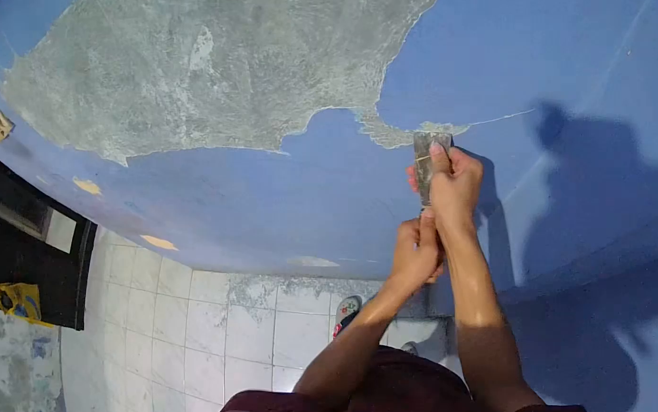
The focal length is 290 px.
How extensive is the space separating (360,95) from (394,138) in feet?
0.307

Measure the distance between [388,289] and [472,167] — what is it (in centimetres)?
19.7

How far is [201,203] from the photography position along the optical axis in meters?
0.679

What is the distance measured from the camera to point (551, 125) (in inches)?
11.43

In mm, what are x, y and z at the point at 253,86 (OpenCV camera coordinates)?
(-94, -142, 322)

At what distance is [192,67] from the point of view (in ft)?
0.956

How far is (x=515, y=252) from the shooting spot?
0.434 metres

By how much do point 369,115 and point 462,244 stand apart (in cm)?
20.0

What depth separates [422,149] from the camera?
37.4 centimetres

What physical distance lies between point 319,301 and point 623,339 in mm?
1416

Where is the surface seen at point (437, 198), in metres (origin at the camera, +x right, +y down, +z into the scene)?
(0.131, -0.011, 0.337)

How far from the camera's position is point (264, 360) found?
1.392 meters

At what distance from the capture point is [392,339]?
1.331 m

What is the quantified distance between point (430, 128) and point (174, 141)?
0.399 m

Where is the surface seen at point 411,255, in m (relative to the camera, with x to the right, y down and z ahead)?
(0.106, 0.064, 0.363)

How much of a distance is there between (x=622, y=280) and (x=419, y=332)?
1213 millimetres

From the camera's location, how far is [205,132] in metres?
0.413

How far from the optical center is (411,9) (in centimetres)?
20.8
